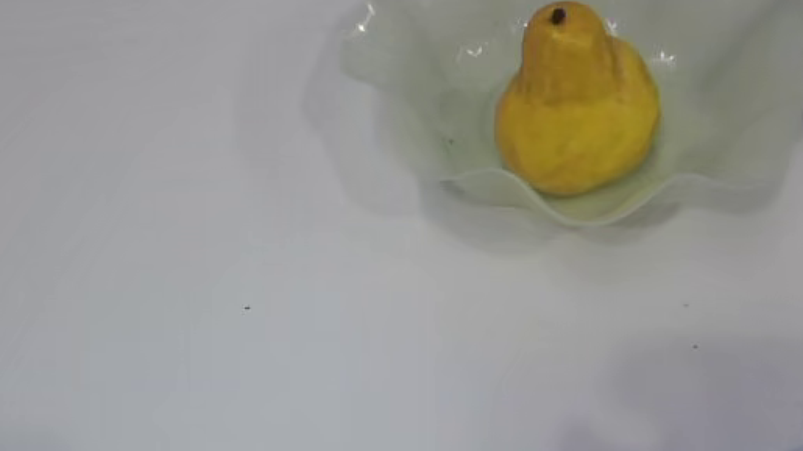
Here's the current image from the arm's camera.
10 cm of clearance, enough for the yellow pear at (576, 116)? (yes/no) yes
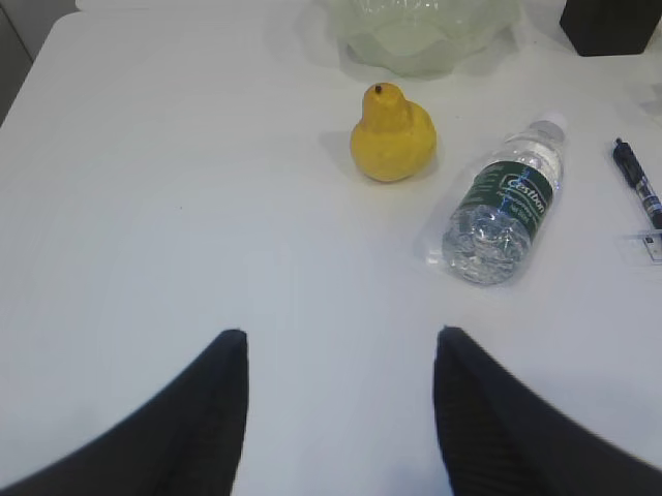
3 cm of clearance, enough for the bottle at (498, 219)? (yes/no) no
